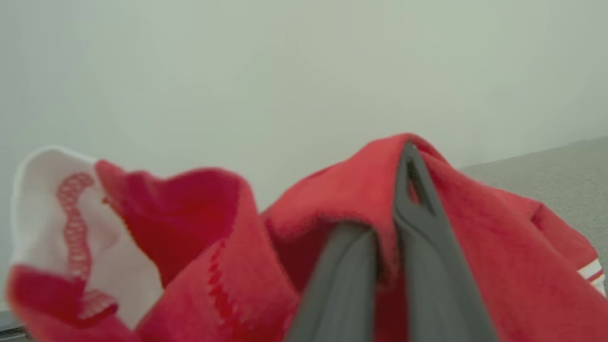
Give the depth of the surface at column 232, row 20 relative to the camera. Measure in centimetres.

roughly 71.1 cm

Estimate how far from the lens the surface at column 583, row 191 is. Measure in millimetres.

roughly 383 mm

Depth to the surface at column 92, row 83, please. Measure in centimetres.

roughly 78.0 cm

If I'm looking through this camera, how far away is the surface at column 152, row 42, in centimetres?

roughly 73.9 cm

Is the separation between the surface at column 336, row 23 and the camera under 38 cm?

no

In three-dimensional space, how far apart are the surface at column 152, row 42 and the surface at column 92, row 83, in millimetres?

roughly 138 mm

